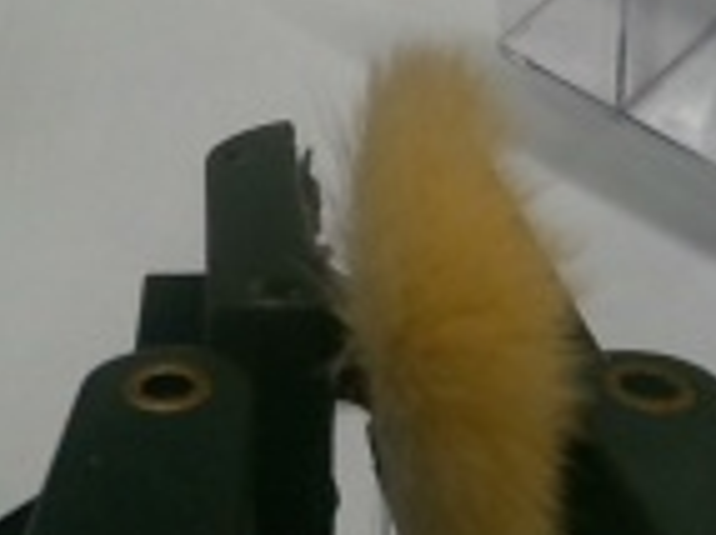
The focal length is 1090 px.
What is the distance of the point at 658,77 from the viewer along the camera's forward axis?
26.2cm

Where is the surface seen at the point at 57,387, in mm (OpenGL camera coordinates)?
(-74, -30, -266)

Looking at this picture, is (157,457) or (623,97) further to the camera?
(623,97)

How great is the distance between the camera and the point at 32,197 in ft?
0.987

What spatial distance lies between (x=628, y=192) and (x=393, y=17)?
9.0 centimetres

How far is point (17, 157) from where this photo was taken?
1.016 feet

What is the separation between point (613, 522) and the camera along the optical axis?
0.228ft

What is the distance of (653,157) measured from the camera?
0.278 m

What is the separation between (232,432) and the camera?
0.072 metres

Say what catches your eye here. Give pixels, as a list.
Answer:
- tan-bristled brush (463,342)

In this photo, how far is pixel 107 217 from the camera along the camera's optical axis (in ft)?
0.961

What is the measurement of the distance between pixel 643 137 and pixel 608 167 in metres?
0.013

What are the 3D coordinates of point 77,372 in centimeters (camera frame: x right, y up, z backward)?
(-7.0, -2.6, -26.7)

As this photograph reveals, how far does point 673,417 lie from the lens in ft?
0.250

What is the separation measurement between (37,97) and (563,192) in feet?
0.521

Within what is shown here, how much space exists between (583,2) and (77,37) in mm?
160

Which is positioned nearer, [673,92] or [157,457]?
[157,457]
